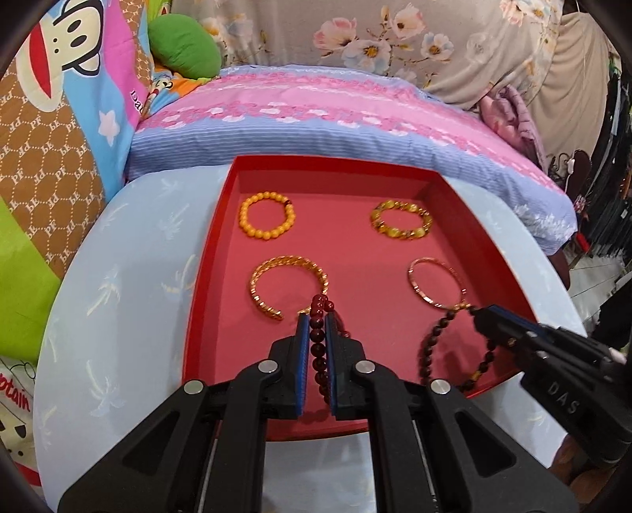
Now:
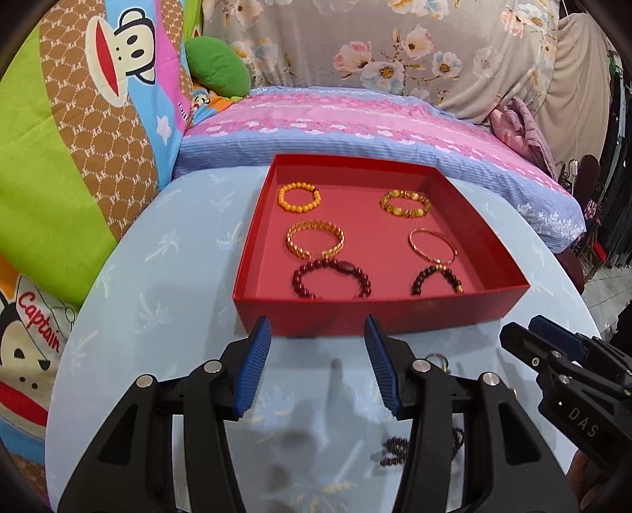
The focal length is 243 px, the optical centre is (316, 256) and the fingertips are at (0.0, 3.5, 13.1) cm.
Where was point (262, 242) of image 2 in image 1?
[218, 291]
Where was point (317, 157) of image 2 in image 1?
[290, 158]
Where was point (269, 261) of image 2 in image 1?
[228, 322]
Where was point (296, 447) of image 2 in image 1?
out of view
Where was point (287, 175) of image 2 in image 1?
[252, 182]
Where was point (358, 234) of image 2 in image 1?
[343, 269]
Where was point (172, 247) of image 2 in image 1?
[113, 294]
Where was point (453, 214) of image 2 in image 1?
[456, 231]
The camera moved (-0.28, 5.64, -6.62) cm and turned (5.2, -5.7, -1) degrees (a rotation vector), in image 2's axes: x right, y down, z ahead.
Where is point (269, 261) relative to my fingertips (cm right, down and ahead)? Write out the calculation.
In image 1: (228, 322)
Lens distortion: small
Corrected for the turn = (228, 322) rotated by (-5.2, 5.7, 1) degrees = (251, 343)
Parallax in y = 343 - 261 = 82 px
Pixels from centre = 343 - 256 = 87 px
Depth = (focal length * move down - pixels from centre * move ahead) / parallax = (243 * 5.64 - 87 * (-6.62)) / 82 = (1370.52 - (-575.94)) / 82 = 1946.46 / 82 = 23.7 cm
Right of the camera = (x - centre x) * depth / focal length = (269 - 316) * 23.7 / 243 = -4.6 cm
Down from the camera = (y - centre y) * depth / focal length = (261 - 256) * 23.7 / 243 = 0.5 cm
From the fingertips = (right, down, depth) - fingertips = (-4.6, 0.5, 23.7) - (0.0, 3.5, 13.1) = (-4.6, -3.0, 10.6) cm
Would the fingertips close on that exact spot? no
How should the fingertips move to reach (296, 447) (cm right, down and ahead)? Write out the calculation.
In image 1: out of view, so can't triangulate
Depth by eye: about 11.7 cm
Right of the camera: about -1.2 cm
Down from the camera: about 12.0 cm
From the fingertips = (right, down, depth) - fingertips = (-1.2, 12.0, 11.7) - (0.0, 3.5, 13.1) = (-1.2, 8.5, -1.4) cm
Would the fingertips close on that exact spot? no
